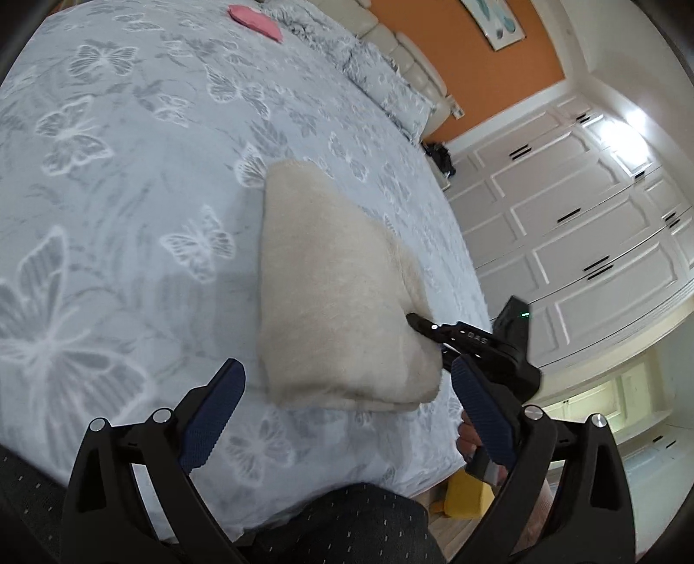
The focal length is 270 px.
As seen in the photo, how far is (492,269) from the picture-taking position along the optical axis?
5.559 feet

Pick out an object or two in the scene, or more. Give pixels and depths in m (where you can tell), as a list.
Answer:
- white wardrobe doors (625, 129)
- bedspread (182, 286): 0.175 m
- cream garment (329, 277)

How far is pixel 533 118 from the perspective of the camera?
1705 millimetres

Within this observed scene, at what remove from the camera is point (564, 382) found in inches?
48.89

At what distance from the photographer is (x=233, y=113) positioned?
0.314m

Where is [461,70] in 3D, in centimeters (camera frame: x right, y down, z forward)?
(94.2, -172.4, 150.5)

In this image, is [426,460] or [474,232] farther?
[474,232]

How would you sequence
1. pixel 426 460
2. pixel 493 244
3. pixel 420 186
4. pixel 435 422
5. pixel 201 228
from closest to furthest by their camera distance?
pixel 201 228 < pixel 426 460 < pixel 435 422 < pixel 420 186 < pixel 493 244

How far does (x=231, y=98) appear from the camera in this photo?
1.058ft

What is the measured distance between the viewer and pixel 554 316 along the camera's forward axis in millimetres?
1270

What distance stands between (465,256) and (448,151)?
1.763m

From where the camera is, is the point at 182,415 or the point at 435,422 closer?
the point at 182,415

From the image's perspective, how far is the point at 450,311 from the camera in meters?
0.627

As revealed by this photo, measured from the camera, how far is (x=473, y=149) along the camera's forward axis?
2161mm

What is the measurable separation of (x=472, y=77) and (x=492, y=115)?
1.608ft

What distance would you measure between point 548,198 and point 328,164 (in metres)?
1.891

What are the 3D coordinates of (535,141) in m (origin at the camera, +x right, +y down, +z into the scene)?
(1.673, -1.240, 1.662)

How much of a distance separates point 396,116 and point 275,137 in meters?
1.248
